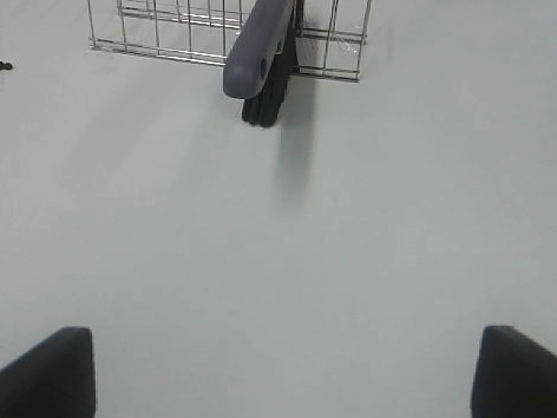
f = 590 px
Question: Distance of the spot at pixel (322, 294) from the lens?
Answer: 17.5 in

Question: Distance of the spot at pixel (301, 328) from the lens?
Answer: 16.7 in

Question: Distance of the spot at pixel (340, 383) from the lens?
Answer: 15.6 in

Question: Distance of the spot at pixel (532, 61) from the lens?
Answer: 26.9 in

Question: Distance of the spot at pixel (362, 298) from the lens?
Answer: 17.5 in

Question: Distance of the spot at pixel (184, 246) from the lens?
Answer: 18.6 in

